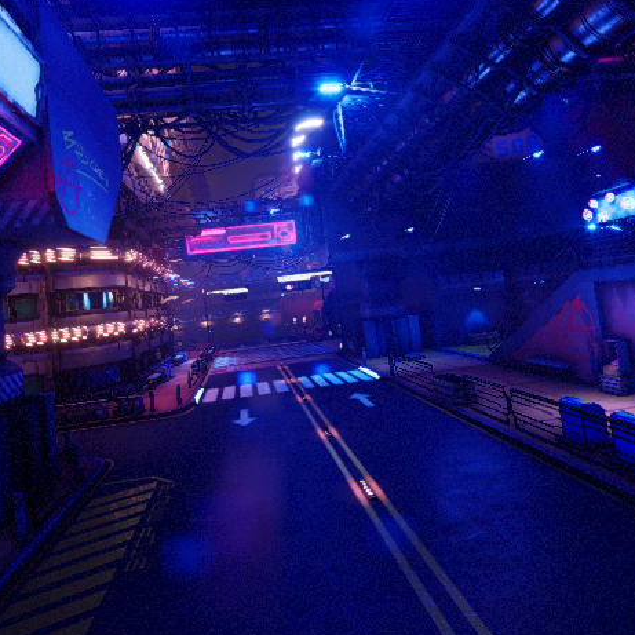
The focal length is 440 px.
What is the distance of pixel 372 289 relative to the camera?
33468 mm

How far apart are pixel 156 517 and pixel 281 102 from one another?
56.9ft

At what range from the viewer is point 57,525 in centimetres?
1107

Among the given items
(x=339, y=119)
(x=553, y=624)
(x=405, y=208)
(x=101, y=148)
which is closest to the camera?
(x=553, y=624)

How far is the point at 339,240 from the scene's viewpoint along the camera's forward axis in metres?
31.1

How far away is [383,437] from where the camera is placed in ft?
51.6

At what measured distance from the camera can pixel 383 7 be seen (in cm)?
2027

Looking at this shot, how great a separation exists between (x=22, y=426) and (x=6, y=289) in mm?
4260

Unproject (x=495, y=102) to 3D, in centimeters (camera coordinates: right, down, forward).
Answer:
(578, -710, 1435)

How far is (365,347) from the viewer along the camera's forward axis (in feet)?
111

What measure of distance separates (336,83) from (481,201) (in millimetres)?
22720

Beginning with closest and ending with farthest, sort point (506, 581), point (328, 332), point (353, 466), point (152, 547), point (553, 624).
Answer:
point (553, 624) → point (506, 581) → point (152, 547) → point (353, 466) → point (328, 332)

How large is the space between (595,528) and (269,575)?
627cm

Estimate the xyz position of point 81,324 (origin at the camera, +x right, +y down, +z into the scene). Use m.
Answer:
(-14.09, 0.33, 25.34)

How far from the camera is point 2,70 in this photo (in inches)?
310

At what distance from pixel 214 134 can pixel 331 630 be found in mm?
19432

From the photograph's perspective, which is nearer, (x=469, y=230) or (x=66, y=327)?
(x=66, y=327)

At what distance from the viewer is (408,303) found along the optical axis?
113ft

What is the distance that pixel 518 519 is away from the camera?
982cm

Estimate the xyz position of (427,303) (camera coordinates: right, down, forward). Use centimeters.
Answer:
(826, -125, 3443)

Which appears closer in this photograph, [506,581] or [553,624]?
[553,624]

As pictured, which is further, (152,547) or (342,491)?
(342,491)

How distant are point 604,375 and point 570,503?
9.35 m
